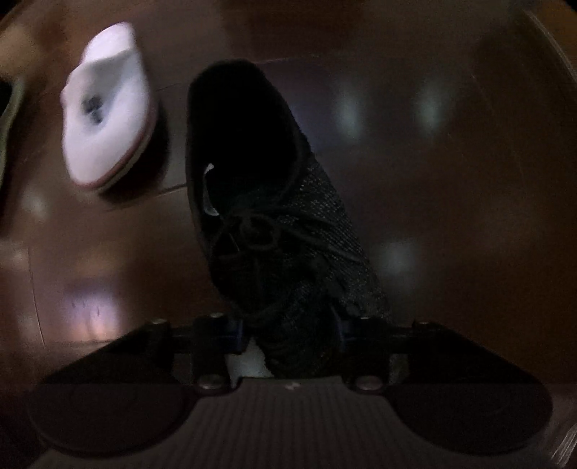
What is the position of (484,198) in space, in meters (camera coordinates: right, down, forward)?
(0.178, -0.040, 0.198)

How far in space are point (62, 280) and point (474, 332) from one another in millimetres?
372

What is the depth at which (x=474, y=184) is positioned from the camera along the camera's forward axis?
198 millimetres

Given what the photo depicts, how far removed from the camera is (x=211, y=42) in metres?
0.201

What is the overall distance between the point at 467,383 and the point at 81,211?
269mm

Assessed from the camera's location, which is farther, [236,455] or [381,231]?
[381,231]

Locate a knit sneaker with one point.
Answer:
(273, 231)

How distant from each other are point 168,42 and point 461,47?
1.113 feet

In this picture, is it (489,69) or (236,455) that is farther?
(489,69)

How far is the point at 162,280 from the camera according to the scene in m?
0.184

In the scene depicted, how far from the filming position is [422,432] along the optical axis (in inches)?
1.46

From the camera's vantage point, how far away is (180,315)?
0.600 feet

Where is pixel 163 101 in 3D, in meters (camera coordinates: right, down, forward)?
(-0.112, -0.124, 0.198)

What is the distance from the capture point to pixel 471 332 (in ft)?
0.617

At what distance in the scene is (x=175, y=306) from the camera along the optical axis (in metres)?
0.184

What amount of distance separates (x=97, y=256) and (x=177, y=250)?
7.6 cm

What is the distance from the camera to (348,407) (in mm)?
48
